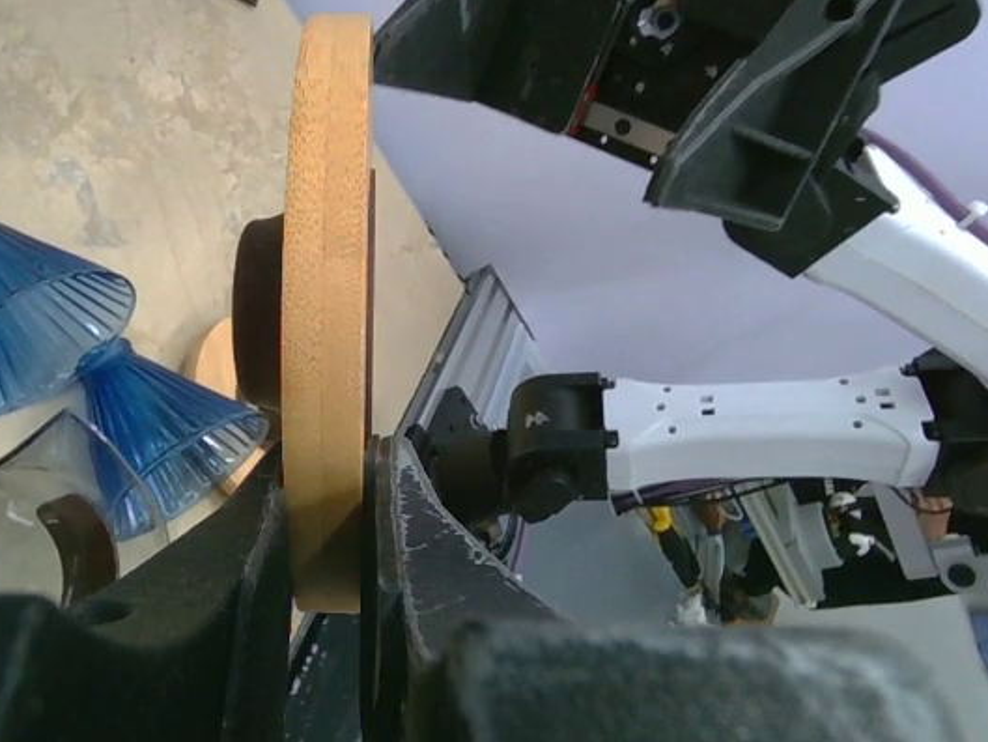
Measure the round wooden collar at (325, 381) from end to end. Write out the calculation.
Actual size ≈ 9.4 cm
Opposite edges: (323, 612), (330, 15)
Size in pixels = √((330 − 323)² + (612 − 15)²) = 597 px
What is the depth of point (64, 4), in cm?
48.8
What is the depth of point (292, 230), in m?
0.11
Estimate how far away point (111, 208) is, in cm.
46.4
